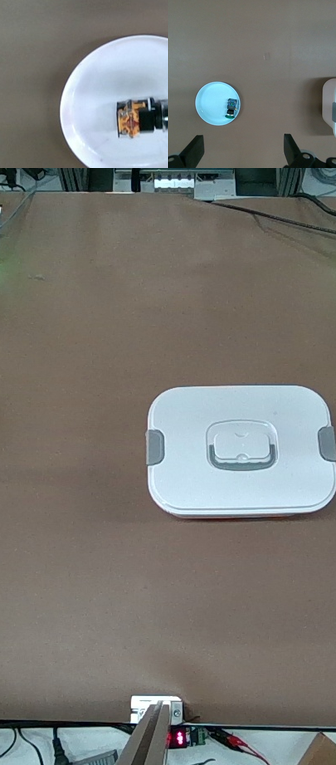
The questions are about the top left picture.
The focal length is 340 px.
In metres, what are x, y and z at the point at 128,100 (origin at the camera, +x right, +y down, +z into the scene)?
(0.053, 0.019, 0.391)

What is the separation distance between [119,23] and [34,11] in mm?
92

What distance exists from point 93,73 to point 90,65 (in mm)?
12

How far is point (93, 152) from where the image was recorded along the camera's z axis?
0.415 m

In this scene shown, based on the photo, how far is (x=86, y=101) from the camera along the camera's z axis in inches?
15.60

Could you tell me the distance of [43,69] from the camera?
387 millimetres

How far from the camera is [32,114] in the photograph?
408 millimetres

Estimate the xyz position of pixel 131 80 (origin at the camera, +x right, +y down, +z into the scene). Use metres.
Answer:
(0.055, -0.005, 0.384)

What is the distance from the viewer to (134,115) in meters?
0.371

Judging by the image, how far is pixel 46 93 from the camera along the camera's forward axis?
397mm

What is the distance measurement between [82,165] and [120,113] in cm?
9.9

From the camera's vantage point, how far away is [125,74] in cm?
38.2

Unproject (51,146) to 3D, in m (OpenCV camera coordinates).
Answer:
(-0.038, 0.076, 0.423)

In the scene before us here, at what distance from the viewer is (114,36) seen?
1.208ft

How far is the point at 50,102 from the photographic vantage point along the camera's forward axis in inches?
15.80
